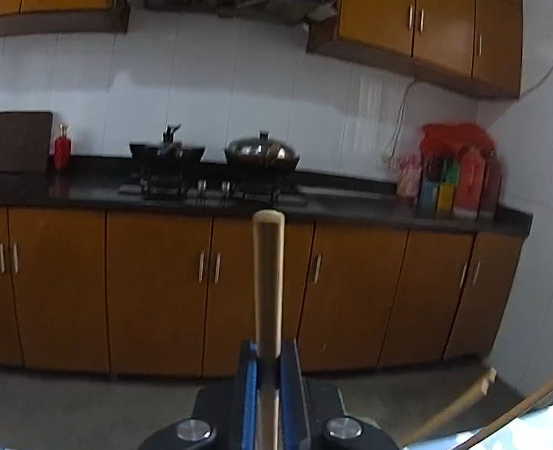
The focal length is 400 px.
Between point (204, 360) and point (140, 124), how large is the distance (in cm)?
112.0

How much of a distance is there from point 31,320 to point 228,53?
4.864 feet

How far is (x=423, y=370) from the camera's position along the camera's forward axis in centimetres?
185.4

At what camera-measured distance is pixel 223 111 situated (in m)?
1.872

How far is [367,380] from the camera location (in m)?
1.735

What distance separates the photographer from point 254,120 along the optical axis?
1.918 m

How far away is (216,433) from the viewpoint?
7.6 cm

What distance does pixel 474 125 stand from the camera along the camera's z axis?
2072mm

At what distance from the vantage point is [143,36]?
169.6cm

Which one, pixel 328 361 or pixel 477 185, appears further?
pixel 477 185

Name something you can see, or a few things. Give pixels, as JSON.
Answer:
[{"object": "wooden chopstick", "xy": [268, 286]}]

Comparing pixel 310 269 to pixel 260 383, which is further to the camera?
pixel 310 269

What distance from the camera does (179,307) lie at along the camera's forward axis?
1.445 m

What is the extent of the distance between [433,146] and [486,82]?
0.473 meters

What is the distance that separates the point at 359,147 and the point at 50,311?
1.676 metres

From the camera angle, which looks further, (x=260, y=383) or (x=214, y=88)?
(x=214, y=88)

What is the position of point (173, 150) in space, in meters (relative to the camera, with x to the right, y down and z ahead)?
(-0.381, -0.279, 1.432)

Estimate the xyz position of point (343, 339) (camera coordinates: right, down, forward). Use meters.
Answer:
(0.291, 0.489, 1.657)
